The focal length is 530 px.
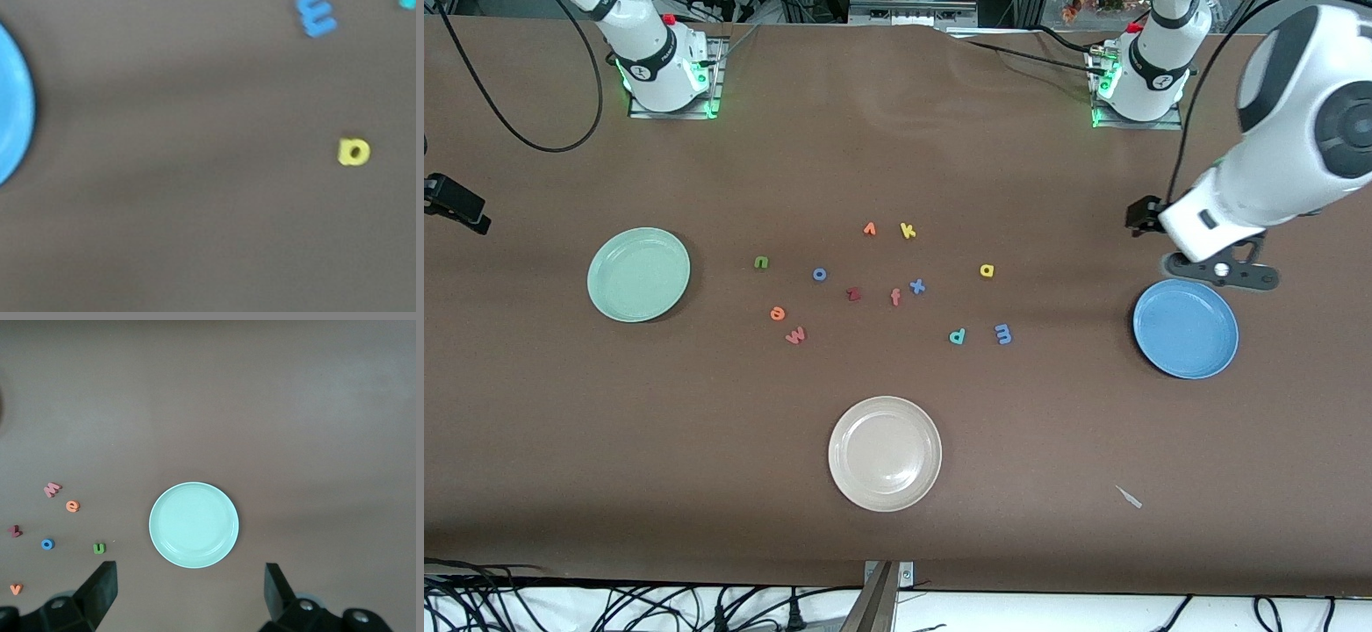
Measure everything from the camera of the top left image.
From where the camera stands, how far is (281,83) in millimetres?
476

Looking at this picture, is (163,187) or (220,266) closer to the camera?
(163,187)

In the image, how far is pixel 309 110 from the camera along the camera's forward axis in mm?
488

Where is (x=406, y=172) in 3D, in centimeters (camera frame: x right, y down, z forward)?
(18.2, 1.5, 52.2)

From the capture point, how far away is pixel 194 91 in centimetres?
46.7

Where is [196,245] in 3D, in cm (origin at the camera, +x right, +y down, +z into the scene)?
(-1.2, 8.7, 51.8)

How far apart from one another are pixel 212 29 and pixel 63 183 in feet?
0.630

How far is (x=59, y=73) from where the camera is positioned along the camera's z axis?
17.50 inches

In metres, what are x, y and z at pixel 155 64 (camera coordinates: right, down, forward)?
(-0.046, -0.079, 0.455)

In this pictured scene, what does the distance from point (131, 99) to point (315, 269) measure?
0.251 m

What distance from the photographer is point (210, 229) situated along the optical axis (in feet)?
1.687

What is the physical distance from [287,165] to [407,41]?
147 millimetres

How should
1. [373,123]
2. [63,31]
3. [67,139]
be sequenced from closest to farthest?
[63,31], [67,139], [373,123]

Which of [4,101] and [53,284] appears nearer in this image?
[4,101]

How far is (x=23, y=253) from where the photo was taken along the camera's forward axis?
0.496 meters

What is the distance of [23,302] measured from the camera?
51.4 cm

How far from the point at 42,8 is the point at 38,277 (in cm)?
25.9

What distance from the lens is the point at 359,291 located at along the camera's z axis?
56.0 centimetres

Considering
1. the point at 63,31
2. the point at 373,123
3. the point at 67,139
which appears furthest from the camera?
the point at 373,123

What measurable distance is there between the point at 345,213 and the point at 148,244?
0.629 ft

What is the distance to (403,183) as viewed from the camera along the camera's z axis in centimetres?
52.6

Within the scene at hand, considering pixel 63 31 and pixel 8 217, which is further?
pixel 8 217

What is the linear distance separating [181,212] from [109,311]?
13.2cm
